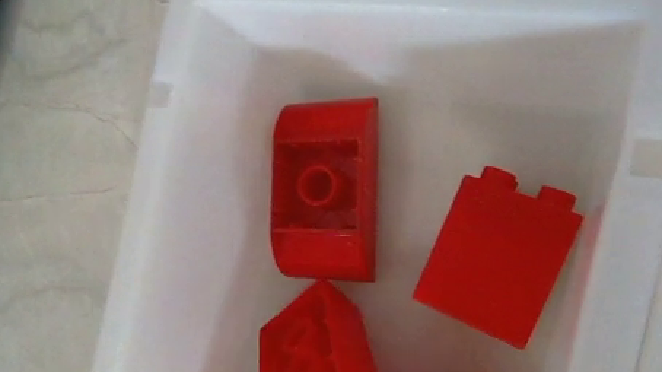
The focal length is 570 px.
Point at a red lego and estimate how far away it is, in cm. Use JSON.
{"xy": [322, 209], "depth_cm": 18.9}
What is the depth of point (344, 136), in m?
0.186
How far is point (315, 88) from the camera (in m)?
0.211
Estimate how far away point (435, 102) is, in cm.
19.1
